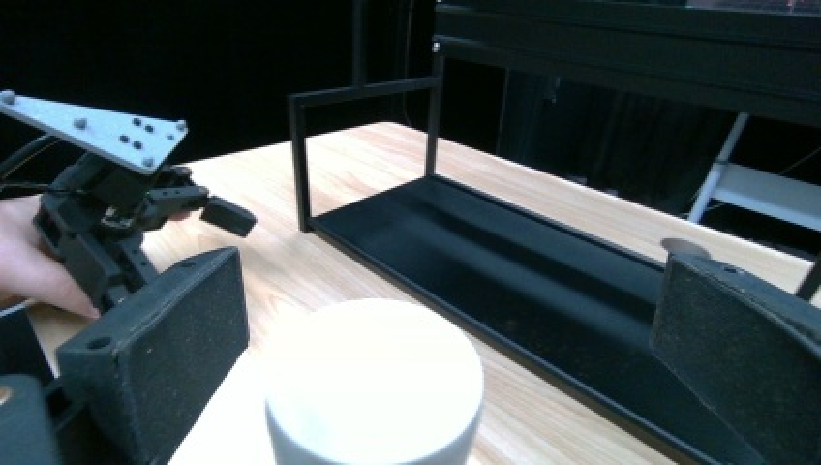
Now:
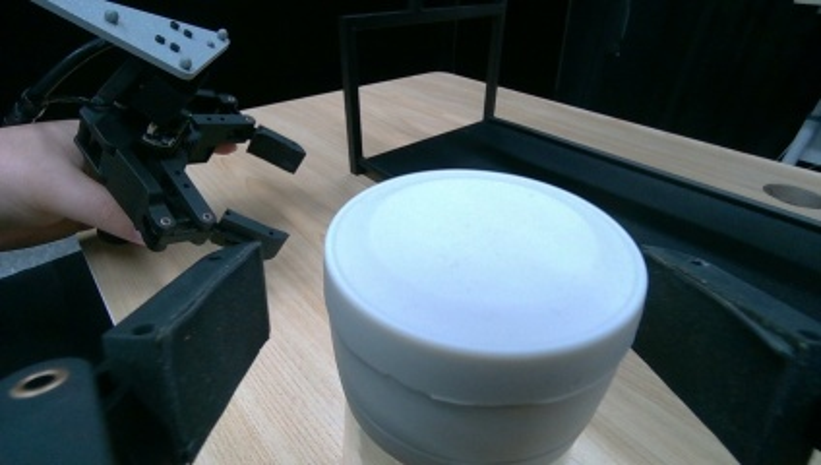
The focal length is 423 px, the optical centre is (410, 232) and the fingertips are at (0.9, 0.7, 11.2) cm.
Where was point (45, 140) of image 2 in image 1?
[3, 222]
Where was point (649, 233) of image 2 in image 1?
[561, 289]
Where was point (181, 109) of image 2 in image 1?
[139, 194]
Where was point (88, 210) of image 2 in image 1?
[45, 289]
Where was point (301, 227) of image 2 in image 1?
[253, 287]
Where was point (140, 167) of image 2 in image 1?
[98, 248]
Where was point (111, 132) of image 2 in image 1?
[72, 218]
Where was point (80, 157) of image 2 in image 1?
[36, 236]
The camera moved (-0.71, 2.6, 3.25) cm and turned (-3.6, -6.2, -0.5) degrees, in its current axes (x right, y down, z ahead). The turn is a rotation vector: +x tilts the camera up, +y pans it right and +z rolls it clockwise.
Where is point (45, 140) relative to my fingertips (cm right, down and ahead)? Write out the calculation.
Match in image 1: (3, 222)
Lens distortion: small
With the camera's turn undone = (3, 222) rotated by (3.6, 6.2, 0.5) degrees = (82, 194)
Shift in y = 194 - 140 = 54 px
Pixels from centre = 194 - 232 = -38 px
Depth = (focal length × move down - pixels from centre × move ahead) / shift = (423 × 2.6 - (-38) × 3.25) / 54 = (1099.8 - (-123.5)) / 54 = 1223.3 / 54 = 22.7 cm
Right of the camera ≈ -19.8 cm
Down from the camera ≈ -5.0 cm
Offset = (right, down, depth) - fingertips = (-19.8, -5.0, 22.7) - (0.9, 0.7, 11.2) = (-20.7, -5.7, 11.5) cm
Between the fingers? no
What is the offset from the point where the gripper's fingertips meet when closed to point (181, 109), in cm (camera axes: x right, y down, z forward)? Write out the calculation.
Match in image 1: (139, 194)
Lens distortion: small
With the camera's turn undone = (139, 194) rotated by (3.6, 6.2, 0.5) degrees = (198, 168)
Shift in y = 168 - 109 = 59 px
Pixels from centre = 168 - 232 = -64 px
Depth = (focal length × move down - pixels from centre × move ahead) / shift = (423 × 2.6 - (-64) × 3.25) / 59 = (1099.8 - (-208)) / 59 = 1307.8 / 59 = 22.2 cm
Right of the camera = (x - centre x) × depth / focal length = (181 - 410) × 22.2 / 423 = -12.0 cm
Down from the camera = (y - centre y) × depth / focal length = (109 - 232) × 22.2 / 423 = -6.5 cm
Offset = (right, down, depth) - fingertips = (-12.0, -6.5, 22.2) - (0.9, 0.7, 11.2) = (-12.9, -7.2, 11.0) cm
Between the fingers? no
